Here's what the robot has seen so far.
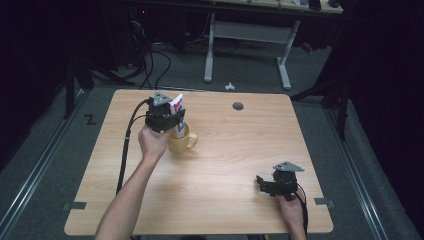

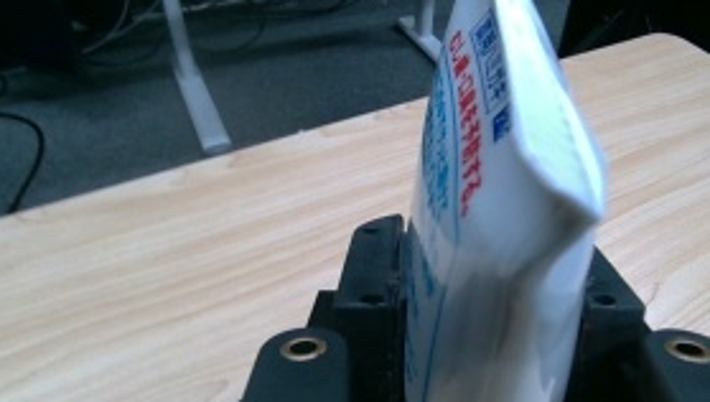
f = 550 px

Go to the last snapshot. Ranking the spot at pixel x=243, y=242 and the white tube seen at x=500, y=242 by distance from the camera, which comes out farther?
spot at pixel x=243, y=242

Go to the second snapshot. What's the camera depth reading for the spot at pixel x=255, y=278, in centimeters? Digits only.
32.9

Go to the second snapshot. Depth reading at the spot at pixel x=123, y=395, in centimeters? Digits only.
27.7

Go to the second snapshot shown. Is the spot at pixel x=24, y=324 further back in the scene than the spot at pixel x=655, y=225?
no

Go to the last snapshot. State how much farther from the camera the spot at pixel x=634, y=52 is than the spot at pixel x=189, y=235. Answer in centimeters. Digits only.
16.9

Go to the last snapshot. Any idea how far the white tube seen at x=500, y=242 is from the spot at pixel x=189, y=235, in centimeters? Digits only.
32.0

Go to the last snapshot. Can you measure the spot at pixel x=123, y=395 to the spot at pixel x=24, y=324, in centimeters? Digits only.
7.6

